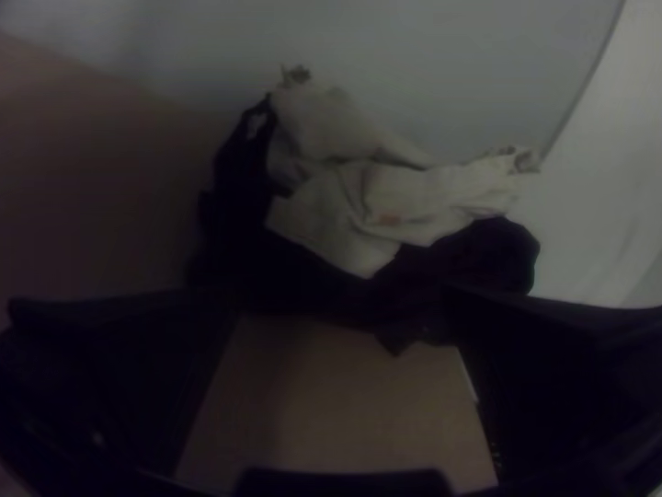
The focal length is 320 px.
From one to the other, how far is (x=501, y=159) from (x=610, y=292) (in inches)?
48.90

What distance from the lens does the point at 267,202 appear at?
20.8cm

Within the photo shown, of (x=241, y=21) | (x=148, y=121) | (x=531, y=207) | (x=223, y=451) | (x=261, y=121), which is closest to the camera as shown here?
(x=223, y=451)

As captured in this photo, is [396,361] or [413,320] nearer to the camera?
[413,320]

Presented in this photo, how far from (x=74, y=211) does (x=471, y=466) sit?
0.398 meters

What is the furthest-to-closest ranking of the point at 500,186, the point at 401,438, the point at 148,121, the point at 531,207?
the point at 531,207
the point at 148,121
the point at 500,186
the point at 401,438

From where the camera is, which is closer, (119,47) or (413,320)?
(413,320)

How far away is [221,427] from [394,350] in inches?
6.68

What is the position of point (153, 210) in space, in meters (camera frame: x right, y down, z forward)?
(-0.170, -0.032, 0.265)

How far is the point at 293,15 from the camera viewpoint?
0.493m

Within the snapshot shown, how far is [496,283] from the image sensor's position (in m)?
0.257

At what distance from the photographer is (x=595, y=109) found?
546 mm

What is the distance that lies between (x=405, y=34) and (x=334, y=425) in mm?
646

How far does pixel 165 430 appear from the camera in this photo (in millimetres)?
61

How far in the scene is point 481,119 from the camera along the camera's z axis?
1.973 ft

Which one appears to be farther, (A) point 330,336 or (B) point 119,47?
(B) point 119,47

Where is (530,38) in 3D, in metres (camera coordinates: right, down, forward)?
(0.443, -0.454, 0.479)

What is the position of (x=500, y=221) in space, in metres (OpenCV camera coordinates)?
(0.152, -0.021, 0.255)

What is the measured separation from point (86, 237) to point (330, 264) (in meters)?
0.197

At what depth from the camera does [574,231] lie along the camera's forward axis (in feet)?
2.495

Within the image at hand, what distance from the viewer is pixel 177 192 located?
30.5 centimetres

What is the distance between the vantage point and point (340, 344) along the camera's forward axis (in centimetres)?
26.0

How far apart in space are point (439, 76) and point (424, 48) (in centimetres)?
6.9
